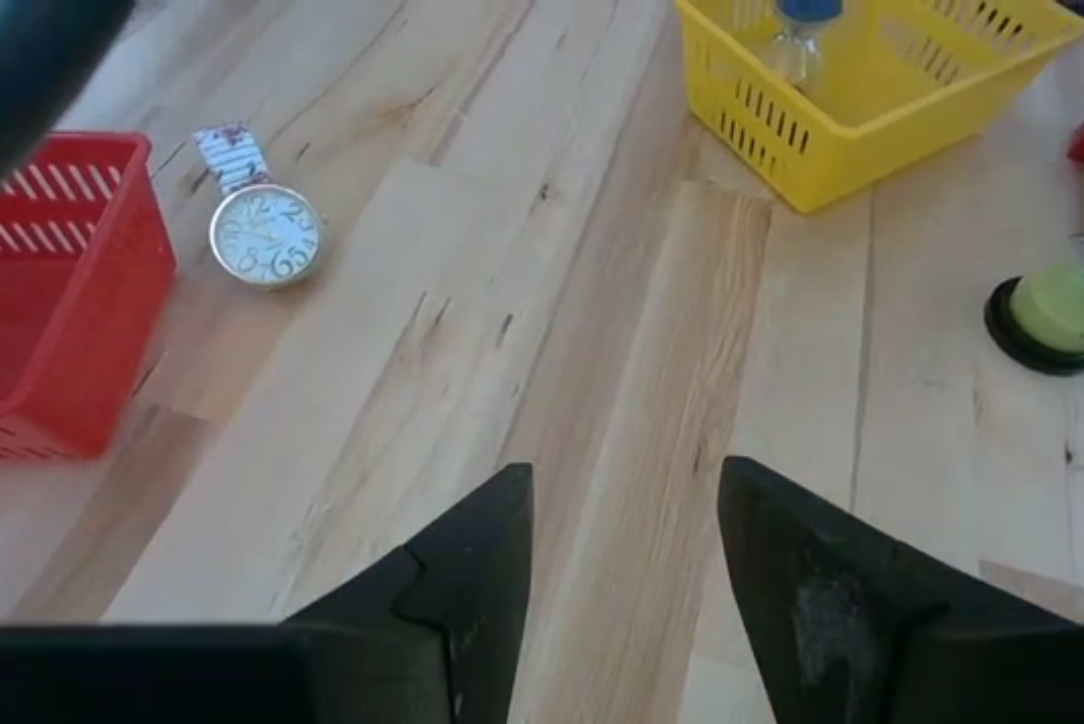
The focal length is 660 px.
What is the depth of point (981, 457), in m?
0.237
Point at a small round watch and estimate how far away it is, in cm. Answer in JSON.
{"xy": [260, 232], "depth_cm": 25.4}
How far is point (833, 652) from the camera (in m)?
0.070
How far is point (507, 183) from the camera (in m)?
0.303
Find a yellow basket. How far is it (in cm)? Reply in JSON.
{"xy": [874, 92], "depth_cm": 34.9}
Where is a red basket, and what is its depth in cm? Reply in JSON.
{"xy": [33, 305], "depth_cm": 25.6}
